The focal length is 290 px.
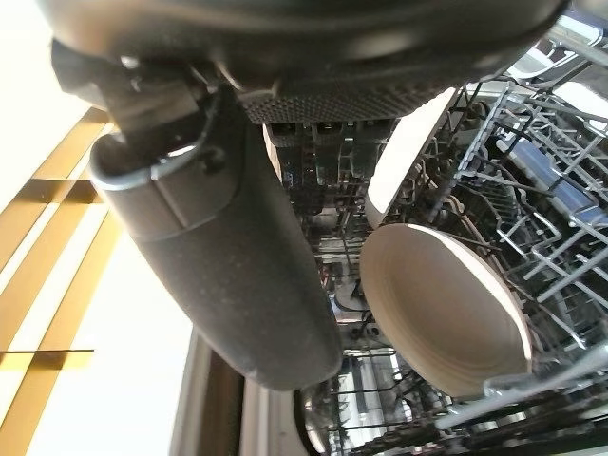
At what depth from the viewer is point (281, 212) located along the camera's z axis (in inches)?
2.60

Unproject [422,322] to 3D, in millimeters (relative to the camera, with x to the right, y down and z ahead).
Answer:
(143, 102, 349)

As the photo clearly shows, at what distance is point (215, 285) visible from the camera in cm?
6.4

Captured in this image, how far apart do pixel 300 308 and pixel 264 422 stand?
95 millimetres

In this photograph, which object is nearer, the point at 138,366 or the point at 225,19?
the point at 225,19

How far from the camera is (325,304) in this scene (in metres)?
0.086

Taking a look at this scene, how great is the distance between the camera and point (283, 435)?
14.2cm

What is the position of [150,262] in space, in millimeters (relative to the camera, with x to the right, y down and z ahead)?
(-33, 5, 63)

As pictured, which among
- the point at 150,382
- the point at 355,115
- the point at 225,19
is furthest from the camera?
the point at 150,382

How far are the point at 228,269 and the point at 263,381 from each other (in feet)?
0.150

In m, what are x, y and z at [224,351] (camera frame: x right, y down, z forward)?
(-0.022, 0.032, 0.080)

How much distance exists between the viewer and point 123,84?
0.148 feet

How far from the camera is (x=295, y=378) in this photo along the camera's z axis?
0.296ft

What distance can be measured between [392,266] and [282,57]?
355mm

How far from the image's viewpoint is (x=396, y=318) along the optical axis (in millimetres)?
367

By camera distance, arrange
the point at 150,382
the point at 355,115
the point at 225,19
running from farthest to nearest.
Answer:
the point at 150,382 > the point at 355,115 > the point at 225,19

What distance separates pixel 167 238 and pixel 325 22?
0.047 meters

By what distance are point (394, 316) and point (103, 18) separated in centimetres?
38.3

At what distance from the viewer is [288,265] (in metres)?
0.070

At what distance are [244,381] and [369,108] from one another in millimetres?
139

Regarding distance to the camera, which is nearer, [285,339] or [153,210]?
[153,210]

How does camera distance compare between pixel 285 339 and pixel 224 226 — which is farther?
pixel 285 339

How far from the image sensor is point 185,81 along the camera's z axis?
4.7cm
